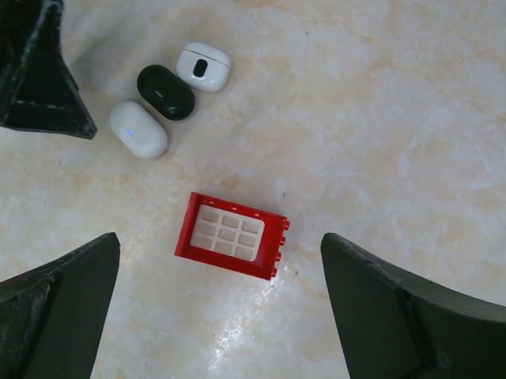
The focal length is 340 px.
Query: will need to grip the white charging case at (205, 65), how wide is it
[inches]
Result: 2 inches or so.
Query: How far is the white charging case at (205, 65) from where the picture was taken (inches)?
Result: Roughly 14 inches.
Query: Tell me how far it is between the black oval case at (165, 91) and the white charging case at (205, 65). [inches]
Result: They're about 2 inches apart.
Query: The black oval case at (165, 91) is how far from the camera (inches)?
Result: The depth is 14 inches.
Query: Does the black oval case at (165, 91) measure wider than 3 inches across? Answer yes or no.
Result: No
